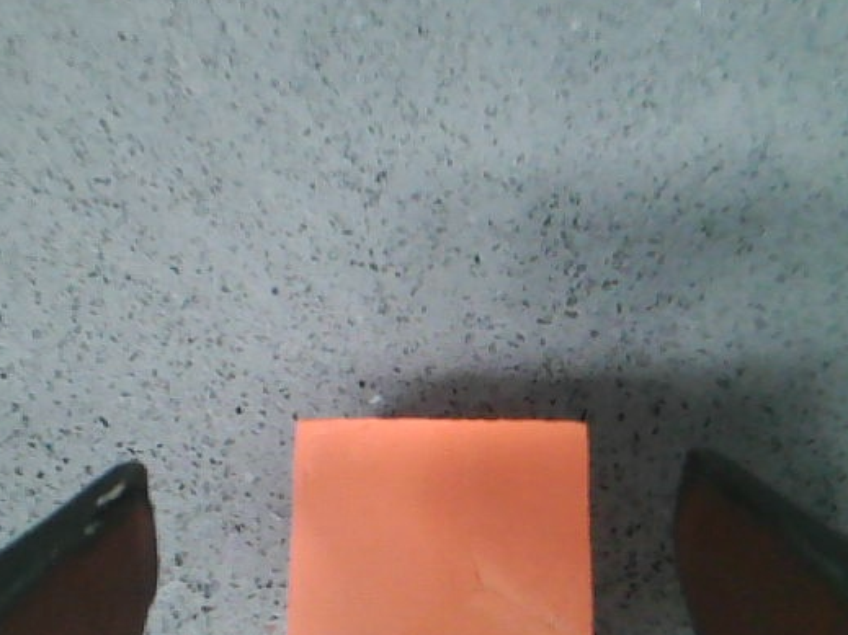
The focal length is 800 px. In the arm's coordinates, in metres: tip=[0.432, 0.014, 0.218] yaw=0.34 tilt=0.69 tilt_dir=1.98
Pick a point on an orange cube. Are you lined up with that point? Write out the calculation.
Orange cube: at (441, 563)
Spot straight below the gripper: (447, 532)
Offset right in the picture ≈ -0.002 m
Offset up in the picture ≈ -0.006 m
Picture right, in the arm's axes = (cos(yaw), sin(yaw)) = (cos(0.34), sin(0.34)) = (0.943, 0.333)
Picture up, in the arm's axes = (-sin(yaw), cos(yaw)) = (-0.333, 0.943)
Move = offset right × picture right + offset up × picture up = -0.002 × (0.943, 0.333) + (-0.006) × (-0.333, 0.943) = (0.000, -0.006) m
Goal = tip + move = (0.432, 0.014) + (0.000, -0.006) = (0.432, 0.008) m
Distance to move = √(0.000² + (-0.006)²) = 0.006 m
Lined up (within 0.02 m)? 0.006 < 0.02, so yes
